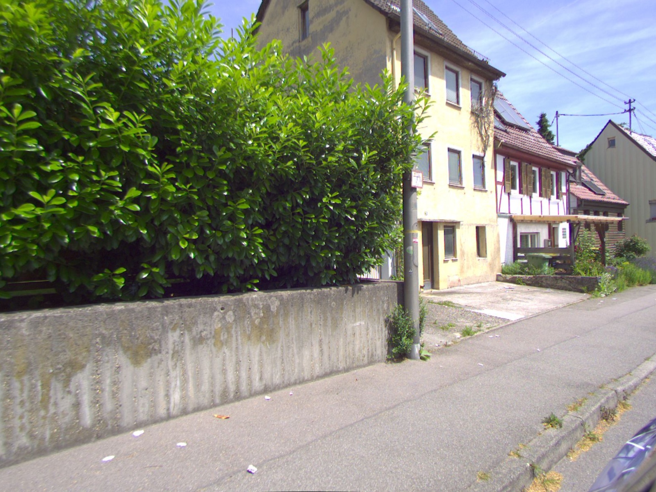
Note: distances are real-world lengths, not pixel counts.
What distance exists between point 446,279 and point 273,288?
883cm

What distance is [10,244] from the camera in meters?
2.39

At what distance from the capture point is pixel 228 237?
10.8 feet

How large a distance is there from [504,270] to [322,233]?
1228 cm

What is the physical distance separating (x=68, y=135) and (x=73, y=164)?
0.65ft

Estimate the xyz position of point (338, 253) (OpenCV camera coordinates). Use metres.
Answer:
(0.11, 0.08, 4.42)

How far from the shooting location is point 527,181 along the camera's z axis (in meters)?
16.3

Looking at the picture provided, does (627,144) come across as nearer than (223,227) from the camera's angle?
No

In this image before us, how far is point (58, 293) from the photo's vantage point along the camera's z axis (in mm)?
3125

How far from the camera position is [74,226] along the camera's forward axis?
2.73 metres

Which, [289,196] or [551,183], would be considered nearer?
[289,196]

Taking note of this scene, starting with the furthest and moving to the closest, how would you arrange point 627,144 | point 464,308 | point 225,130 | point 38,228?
1. point 627,144
2. point 464,308
3. point 225,130
4. point 38,228

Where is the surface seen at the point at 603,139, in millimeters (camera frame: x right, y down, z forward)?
(17778, -6626, 26981)

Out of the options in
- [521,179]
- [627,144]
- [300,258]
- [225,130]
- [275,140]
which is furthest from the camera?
[627,144]

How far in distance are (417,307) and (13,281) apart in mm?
6840

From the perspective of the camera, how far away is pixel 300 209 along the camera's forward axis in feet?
12.9

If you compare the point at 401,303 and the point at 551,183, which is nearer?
the point at 401,303

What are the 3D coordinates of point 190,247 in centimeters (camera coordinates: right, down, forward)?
(-114, 1, 332)

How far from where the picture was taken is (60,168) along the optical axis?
285 cm

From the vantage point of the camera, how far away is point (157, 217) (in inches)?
117

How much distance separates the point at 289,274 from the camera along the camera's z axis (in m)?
4.36

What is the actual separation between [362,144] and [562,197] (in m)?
17.5

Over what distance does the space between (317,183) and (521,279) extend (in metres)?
12.0
